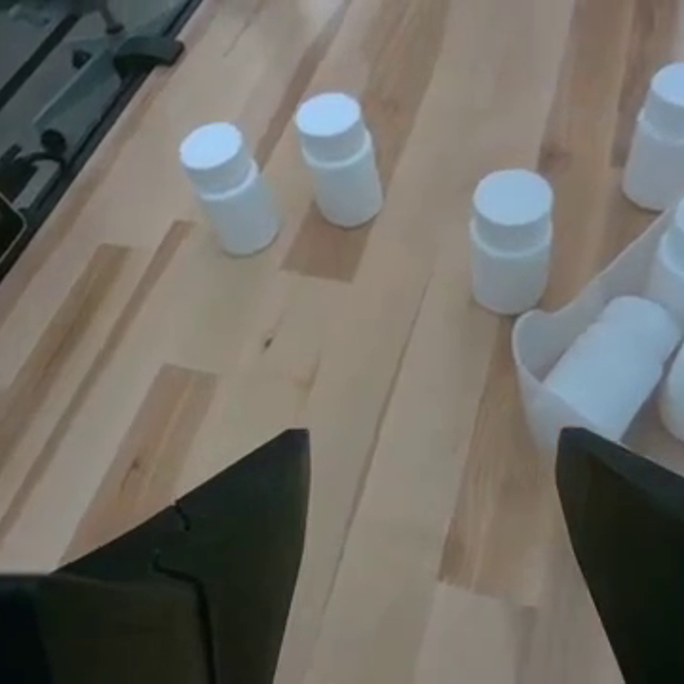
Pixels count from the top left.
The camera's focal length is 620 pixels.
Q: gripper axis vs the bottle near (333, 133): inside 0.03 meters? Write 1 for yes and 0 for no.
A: 0
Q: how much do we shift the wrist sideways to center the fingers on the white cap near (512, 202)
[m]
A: right: 0.050
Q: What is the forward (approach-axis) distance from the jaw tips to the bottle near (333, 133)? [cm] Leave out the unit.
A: 24.6
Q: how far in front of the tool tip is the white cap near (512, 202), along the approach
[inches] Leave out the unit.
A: 7.5
